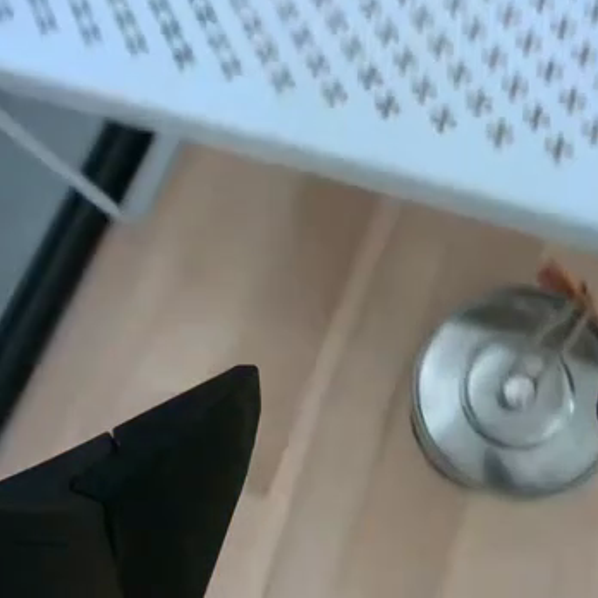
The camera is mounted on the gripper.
[INFO] alignment offset from the gripper axis to the cup seen at column 519, row 392: Right 1.6 in and down 1.8 in
[INFO] forward reach from the gripper tips to the cup seen at column 519, row 392: 3.2 in
